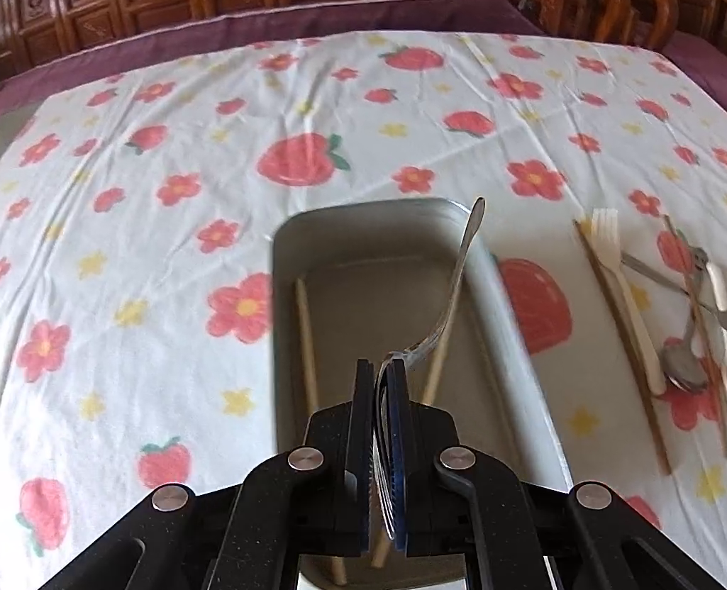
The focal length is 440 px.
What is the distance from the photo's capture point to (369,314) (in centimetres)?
27.6

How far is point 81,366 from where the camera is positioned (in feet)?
0.852

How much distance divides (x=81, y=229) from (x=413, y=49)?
1.510ft

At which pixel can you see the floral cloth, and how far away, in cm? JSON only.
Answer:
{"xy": [132, 222], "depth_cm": 34.0}

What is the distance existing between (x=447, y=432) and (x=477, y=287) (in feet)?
0.578

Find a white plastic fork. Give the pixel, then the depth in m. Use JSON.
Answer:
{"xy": [623, 278], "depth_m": 0.283}

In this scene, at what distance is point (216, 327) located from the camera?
10.92 inches

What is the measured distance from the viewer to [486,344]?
25.3 cm

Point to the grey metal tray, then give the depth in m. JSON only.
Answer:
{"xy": [494, 320], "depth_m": 0.235}

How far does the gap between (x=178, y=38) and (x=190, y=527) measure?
1.164 meters

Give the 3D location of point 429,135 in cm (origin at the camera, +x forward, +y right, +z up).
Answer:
(39.2, 6.2, 15.1)

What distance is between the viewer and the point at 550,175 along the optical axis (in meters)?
0.356

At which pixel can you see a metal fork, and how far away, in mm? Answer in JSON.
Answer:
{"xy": [456, 278], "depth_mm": 282}

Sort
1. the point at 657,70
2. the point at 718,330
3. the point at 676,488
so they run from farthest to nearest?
the point at 657,70
the point at 718,330
the point at 676,488

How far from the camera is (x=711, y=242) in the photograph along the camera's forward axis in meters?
0.303

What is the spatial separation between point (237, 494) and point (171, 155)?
40.3 centimetres

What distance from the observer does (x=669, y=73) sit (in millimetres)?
516

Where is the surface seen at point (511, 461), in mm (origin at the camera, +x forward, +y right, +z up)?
(216, 79, -91)

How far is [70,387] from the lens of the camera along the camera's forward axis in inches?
9.82

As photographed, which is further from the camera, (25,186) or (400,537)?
(25,186)

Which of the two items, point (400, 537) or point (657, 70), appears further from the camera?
point (657, 70)
